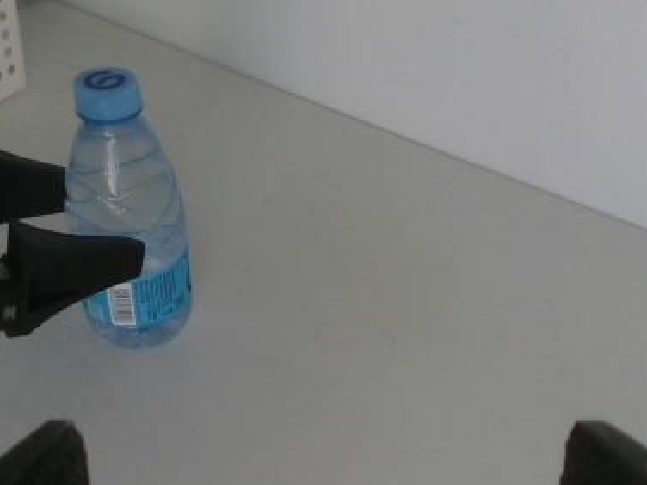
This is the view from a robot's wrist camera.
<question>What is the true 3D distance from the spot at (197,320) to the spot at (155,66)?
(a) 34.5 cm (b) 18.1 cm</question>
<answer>(a)</answer>
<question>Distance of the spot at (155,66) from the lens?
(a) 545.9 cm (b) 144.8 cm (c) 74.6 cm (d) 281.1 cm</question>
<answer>(c)</answer>
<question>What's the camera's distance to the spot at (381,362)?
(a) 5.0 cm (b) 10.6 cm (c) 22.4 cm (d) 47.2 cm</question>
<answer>(d)</answer>
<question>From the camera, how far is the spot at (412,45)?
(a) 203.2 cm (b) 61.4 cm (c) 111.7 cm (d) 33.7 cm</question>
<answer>(b)</answer>
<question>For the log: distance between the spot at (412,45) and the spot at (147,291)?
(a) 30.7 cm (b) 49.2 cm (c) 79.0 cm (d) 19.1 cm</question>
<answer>(a)</answer>
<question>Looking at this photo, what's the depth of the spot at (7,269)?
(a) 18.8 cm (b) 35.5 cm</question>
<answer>(b)</answer>
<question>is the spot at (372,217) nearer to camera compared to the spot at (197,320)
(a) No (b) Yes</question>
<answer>(a)</answer>
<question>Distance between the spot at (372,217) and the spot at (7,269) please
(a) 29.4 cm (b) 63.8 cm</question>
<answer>(a)</answer>
